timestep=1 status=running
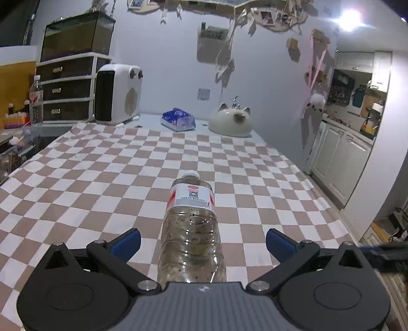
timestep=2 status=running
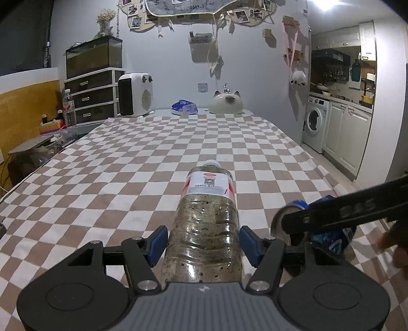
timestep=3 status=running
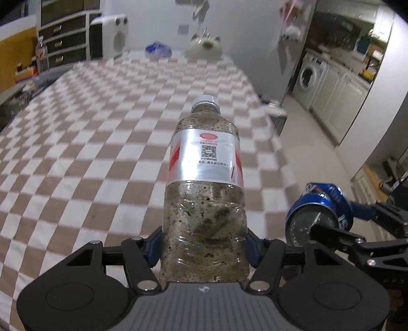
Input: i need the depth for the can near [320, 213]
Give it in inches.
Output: 6.0 inches
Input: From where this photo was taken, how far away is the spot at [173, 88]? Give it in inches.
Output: 18.3 inches
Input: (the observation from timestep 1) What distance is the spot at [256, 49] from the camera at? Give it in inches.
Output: 27.5 inches
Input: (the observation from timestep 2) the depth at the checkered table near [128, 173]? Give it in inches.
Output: 14.0 inches
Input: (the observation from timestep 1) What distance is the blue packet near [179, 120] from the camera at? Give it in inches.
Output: 25.3 inches
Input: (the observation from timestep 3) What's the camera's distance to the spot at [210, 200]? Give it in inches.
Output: 4.8 inches
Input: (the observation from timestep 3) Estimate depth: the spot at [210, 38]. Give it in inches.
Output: 26.4 inches
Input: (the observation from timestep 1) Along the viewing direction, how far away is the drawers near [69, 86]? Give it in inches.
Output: 21.3 inches
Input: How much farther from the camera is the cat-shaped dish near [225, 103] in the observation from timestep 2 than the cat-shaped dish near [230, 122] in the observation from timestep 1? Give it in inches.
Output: 6.8 inches
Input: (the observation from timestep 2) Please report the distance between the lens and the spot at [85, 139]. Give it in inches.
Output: 22.1 inches
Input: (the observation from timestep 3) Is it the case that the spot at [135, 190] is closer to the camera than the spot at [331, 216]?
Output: no
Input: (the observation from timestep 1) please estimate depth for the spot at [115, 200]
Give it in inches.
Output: 11.1 inches
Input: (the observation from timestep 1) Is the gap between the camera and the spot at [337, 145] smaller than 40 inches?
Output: no
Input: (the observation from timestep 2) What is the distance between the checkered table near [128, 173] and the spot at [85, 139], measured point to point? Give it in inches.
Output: 14.4 inches
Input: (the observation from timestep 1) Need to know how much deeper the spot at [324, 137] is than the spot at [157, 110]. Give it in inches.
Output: 51.7 inches
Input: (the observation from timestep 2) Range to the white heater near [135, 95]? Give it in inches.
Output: 30.0 inches
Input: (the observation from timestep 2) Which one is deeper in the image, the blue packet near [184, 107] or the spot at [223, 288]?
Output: the blue packet near [184, 107]
